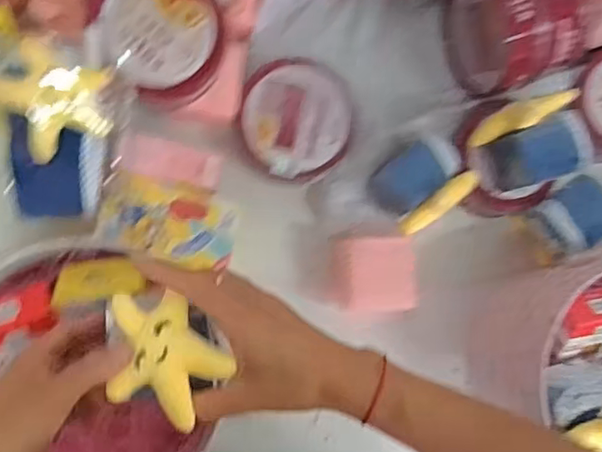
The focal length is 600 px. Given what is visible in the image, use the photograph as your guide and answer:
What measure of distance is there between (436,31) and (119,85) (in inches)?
14.31

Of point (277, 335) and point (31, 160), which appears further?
point (31, 160)

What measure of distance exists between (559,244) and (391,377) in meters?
0.34

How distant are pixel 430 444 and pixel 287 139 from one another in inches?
13.77

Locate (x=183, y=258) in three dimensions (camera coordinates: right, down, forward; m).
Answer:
(-0.114, 0.034, 0.572)

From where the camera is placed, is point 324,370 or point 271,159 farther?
point 271,159

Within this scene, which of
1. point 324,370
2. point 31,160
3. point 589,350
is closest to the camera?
point 324,370

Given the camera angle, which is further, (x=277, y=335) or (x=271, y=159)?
(x=271, y=159)

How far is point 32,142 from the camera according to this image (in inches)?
19.85

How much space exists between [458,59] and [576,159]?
0.587 feet

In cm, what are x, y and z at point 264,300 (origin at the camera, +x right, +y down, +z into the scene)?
(-2.5, 5.2, 39.6)

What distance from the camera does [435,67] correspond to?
699mm

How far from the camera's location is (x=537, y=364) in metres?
0.54

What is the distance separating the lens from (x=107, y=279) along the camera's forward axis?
18.78 inches

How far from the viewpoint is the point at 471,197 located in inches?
25.54

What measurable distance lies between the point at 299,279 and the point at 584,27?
379mm

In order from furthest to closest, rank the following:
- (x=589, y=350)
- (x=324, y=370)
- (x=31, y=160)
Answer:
1. (x=589, y=350)
2. (x=31, y=160)
3. (x=324, y=370)

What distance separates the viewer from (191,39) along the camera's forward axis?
1.767ft

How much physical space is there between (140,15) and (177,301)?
0.877 feet

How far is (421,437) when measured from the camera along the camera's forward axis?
0.37m

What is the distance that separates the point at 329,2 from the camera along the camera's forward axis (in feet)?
2.25

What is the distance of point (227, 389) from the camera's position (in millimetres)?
383

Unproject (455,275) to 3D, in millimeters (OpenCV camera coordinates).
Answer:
(171, 58, 665)
